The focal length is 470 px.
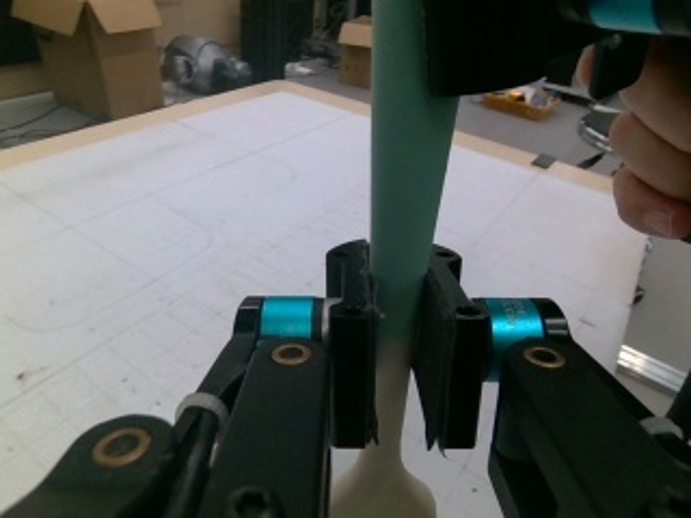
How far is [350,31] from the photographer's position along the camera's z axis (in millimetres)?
2787

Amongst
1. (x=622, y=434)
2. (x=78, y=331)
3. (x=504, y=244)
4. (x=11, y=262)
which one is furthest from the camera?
(x=504, y=244)

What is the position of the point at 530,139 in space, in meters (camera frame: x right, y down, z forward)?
(0.971, -0.631, 2.462)

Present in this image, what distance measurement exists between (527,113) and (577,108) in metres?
0.549

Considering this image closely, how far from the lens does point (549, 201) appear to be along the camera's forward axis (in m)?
0.468

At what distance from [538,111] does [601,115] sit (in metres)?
1.466

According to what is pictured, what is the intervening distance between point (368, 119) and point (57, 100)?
233.4 centimetres

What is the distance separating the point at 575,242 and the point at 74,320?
38.8 cm

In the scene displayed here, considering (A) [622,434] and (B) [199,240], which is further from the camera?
(B) [199,240]

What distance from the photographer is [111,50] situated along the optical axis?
196.3 centimetres

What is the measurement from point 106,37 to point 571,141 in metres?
2.277

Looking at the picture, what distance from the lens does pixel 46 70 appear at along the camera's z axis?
7.383ft

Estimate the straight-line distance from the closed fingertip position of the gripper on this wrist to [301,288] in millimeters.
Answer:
213

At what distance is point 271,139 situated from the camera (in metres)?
0.530

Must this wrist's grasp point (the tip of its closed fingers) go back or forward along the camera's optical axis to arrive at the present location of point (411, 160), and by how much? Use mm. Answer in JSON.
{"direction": "back", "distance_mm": 34}

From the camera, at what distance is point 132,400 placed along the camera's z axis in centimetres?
23.8

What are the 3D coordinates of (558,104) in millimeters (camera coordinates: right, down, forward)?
(1366, -992, 2999)

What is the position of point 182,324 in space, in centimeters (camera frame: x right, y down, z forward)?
(-9.9, 4.0, 28.4)

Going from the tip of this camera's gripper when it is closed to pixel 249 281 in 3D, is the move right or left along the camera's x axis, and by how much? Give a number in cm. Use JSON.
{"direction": "left", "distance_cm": 7.5}

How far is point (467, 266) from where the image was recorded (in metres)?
0.363

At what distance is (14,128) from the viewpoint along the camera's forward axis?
203.4 cm

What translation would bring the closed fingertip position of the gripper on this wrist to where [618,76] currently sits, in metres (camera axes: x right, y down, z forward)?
(0.061, -0.054, 0.006)

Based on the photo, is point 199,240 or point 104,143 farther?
point 104,143

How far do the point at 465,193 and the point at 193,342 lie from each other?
0.304 meters

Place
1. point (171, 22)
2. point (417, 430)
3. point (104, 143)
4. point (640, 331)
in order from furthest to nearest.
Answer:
1. point (171, 22)
2. point (640, 331)
3. point (104, 143)
4. point (417, 430)

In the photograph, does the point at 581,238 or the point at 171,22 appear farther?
the point at 171,22

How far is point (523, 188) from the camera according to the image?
1.597 feet
